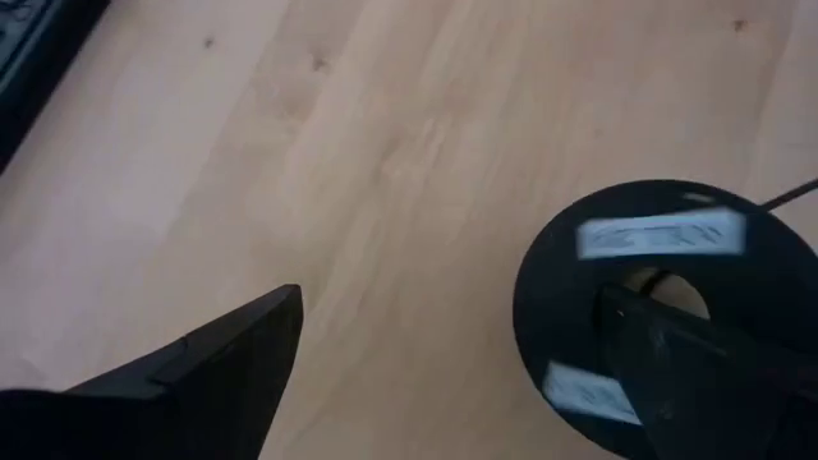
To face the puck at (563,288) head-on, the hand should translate 2.9 cm to the right and 0.5 cm up.
